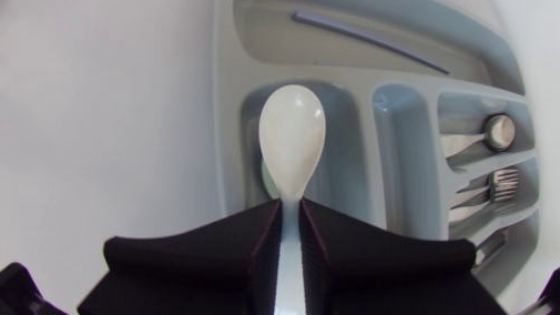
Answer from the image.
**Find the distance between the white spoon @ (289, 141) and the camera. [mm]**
104 mm

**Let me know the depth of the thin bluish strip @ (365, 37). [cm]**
17.4 cm

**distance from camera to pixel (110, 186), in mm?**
115 mm

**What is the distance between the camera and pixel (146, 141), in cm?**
12.4 cm

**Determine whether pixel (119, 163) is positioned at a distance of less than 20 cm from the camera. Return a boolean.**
true

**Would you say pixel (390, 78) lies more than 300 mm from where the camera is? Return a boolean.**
false

